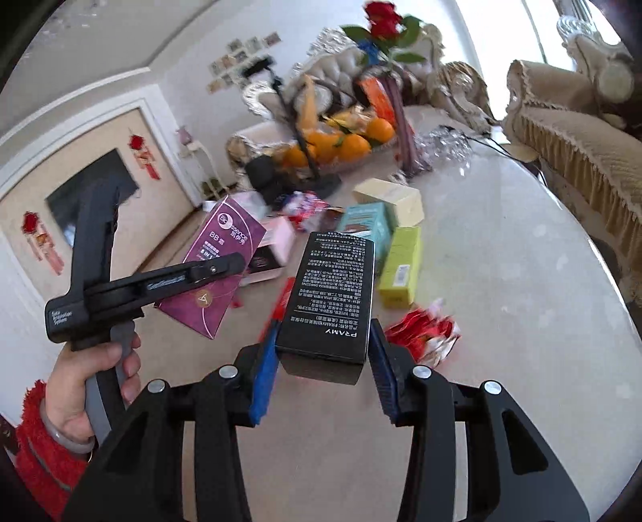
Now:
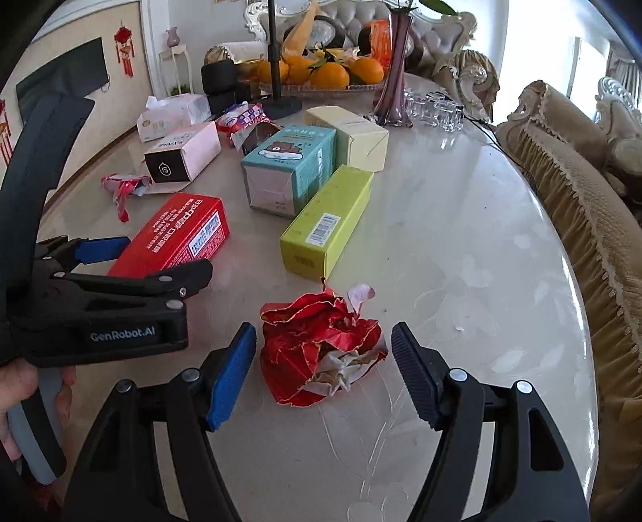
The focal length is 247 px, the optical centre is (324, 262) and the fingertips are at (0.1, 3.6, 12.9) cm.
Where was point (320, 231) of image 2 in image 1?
[400, 277]
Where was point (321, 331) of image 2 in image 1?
[420, 329]
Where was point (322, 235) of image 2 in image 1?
[402, 279]
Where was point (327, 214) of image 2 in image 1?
[401, 265]
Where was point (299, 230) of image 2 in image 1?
[387, 280]
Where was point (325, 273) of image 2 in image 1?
[410, 301]
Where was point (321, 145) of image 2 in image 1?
[378, 218]
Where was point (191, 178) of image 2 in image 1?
[284, 264]
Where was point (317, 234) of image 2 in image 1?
[399, 279]
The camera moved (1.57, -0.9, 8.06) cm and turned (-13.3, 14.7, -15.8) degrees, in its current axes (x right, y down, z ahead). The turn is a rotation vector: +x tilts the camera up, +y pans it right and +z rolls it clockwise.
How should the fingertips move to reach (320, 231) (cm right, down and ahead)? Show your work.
Match in image 1: (400, 277)
Lens distortion: too large to triangulate
Depth ≈ 13.8 cm
Right of the camera = (x - centre x) * depth / focal length = (320 - 324) * 13.8 / 247 = -0.2 cm
Down from the camera = (y - centre y) * depth / focal length = (231 - 262) * 13.8 / 247 = -1.7 cm
From the fingertips = (right, down, depth) - fingertips = (-0.2, -1.7, 13.8) - (0.1, 3.6, 12.9) = (-0.3, -5.3, 0.9) cm
Between the fingers? no
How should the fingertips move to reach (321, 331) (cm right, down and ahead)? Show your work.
Match in image 1: (420, 329)
Lens distortion: too large to triangulate
Depth ≈ 9.6 cm
Right of the camera = (x - centre x) * depth / focal length = (321 - 324) * 9.6 / 247 = -0.1 cm
Down from the camera = (y - centre y) * depth / focal length = (331 - 262) * 9.6 / 247 = 2.7 cm
From the fingertips = (right, down, depth) - fingertips = (-0.1, 2.7, 9.6) - (0.1, 3.6, 12.9) = (-0.2, -0.9, -3.3) cm
Between the fingers? maybe
